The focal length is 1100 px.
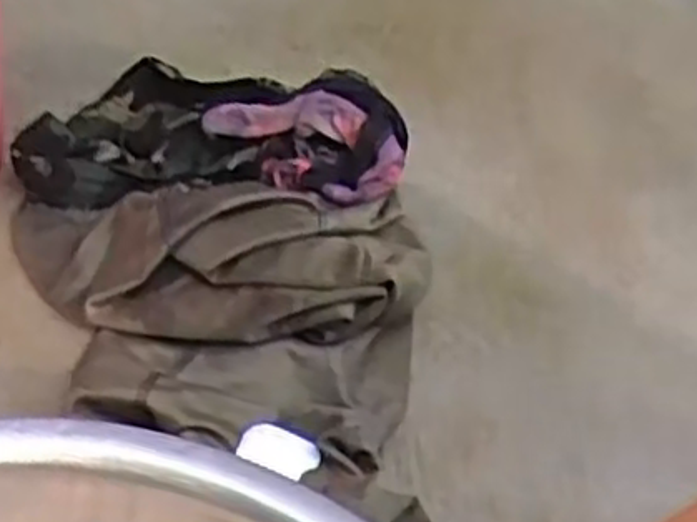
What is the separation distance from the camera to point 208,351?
735mm

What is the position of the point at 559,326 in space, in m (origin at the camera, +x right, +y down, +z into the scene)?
(0.155, 0.049, 0.831)

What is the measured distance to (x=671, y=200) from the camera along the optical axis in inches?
38.44

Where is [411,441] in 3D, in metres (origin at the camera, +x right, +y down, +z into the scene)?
(0.041, 0.117, 0.717)

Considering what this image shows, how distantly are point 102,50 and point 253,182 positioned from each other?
31.3cm

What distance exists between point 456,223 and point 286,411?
27.0 cm

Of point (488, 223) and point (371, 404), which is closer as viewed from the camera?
point (371, 404)

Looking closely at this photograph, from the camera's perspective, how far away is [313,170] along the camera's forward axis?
81.2 centimetres

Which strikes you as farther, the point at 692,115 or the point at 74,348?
the point at 692,115

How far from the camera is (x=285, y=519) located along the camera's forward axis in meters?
0.502

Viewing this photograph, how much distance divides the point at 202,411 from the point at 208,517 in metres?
0.161

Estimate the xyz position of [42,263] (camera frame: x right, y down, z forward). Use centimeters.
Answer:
(-22.5, 0.2, 79.6)

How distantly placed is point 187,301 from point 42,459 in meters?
0.246

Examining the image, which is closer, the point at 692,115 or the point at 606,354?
the point at 606,354

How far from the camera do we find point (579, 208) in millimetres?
930

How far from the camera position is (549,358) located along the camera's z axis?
0.805m

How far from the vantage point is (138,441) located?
513 mm

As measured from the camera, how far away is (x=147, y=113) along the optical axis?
0.933 meters

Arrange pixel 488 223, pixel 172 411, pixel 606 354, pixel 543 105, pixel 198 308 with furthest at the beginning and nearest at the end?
1. pixel 543 105
2. pixel 488 223
3. pixel 606 354
4. pixel 198 308
5. pixel 172 411

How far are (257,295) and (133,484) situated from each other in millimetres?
243

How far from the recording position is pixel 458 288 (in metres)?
0.855

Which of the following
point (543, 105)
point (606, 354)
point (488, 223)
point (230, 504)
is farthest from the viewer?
point (543, 105)

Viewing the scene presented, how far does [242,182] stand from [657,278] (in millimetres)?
340
